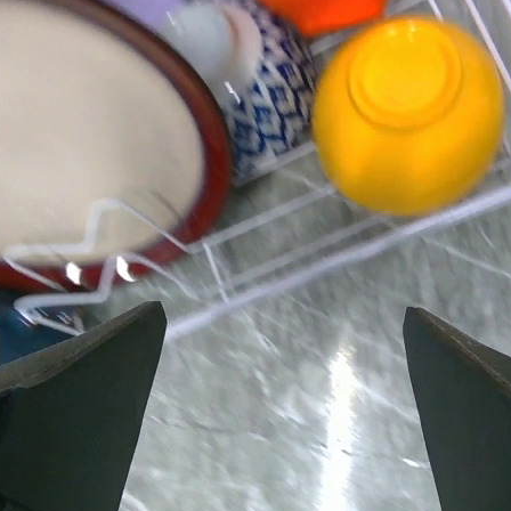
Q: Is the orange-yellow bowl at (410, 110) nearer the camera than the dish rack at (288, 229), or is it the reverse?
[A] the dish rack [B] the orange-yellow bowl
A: B
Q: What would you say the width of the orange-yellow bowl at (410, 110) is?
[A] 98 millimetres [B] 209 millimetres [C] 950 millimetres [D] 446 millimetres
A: A
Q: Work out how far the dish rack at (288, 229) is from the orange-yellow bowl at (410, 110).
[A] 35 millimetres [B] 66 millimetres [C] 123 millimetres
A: C
